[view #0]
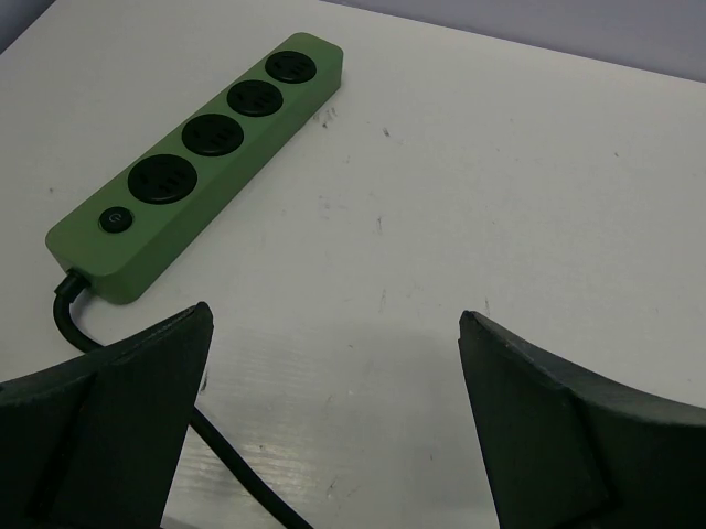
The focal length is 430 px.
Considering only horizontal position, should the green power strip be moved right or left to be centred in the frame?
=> right
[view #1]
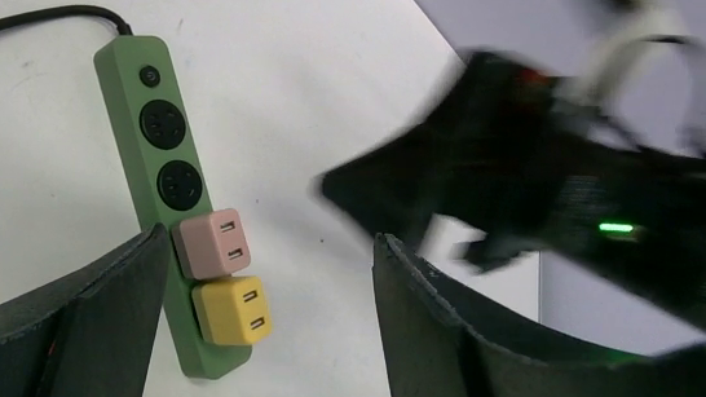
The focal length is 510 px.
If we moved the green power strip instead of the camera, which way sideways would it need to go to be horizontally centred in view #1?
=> right
